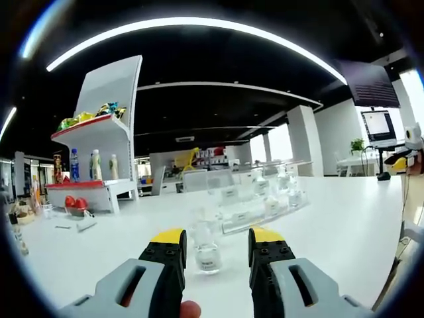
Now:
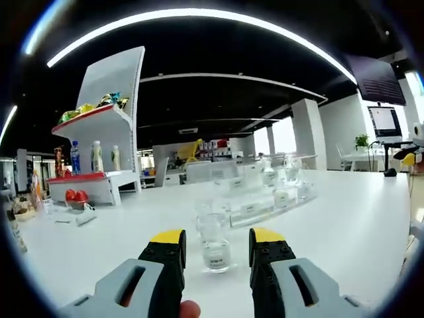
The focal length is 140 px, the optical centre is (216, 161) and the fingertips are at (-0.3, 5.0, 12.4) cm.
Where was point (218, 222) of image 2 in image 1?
[208, 229]
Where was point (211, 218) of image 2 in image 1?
[202, 225]
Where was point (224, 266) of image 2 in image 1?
[214, 268]
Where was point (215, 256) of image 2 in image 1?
[207, 258]
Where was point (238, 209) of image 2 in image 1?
[229, 217]
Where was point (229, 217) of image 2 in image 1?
[221, 225]
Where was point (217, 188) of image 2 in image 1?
[210, 197]
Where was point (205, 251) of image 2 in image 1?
[198, 254]
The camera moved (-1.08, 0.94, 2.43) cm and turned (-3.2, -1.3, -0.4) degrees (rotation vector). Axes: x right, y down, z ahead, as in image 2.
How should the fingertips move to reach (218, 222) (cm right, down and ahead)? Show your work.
Match in image 1: (208, 229)
Lens distortion: small
Corrected for the turn = (208, 229) rotated by (3.2, 1.3, 0.4) degrees = (211, 219)
Disparity in x = 211 - 218 = -7 px, too small to triangulate
Depth by eye ≈ 18.2 cm
Right of the camera ≈ 0.3 cm
Down from the camera ≈ 8.5 cm
Offset = (right, down, depth) - fingertips = (0.3, 8.5, 18.2) - (-0.3, 5.0, 12.4) = (0.6, 3.5, 5.8) cm
Between the fingers? no
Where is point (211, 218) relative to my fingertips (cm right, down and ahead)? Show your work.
Match in image 1: (202, 225)
Lens distortion: small
Corrected for the turn = (202, 225) rotated by (3.2, 1.3, 0.4) degrees = (205, 216)
Disparity in x = 205 - 211 = -6 px, too small to triangulate
Depth by eye ≈ 18.5 cm
Right of the camera ≈ -0.7 cm
Down from the camera ≈ 8.1 cm
Offset = (right, down, depth) - fingertips = (-0.7, 8.1, 18.5) - (-0.3, 5.0, 12.4) = (-0.4, 3.1, 6.1) cm
Between the fingers? no
